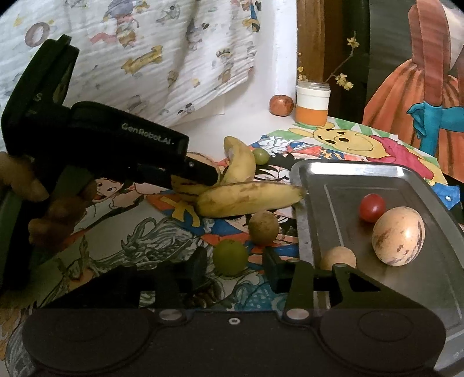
Question: A person stands across from the camera looking straight at it. To that person, is the green fruit near (229, 253) on the right or left side of the small red tomato-like fruit near (373, 208)?
[A] right [B] left
Answer: [A]

Question: In a left-right flipped copy of this picture, which side would the green fruit near (229, 253) be on relative to the small red tomato-like fruit near (373, 208), left or right?
[A] right [B] left
Answer: [A]

Question: Where would you grab the shallow rectangular stainless-steel tray near (335, 186), its right or left side, to pull it in toward the middle of the image?
[A] left [B] right
Answer: [A]

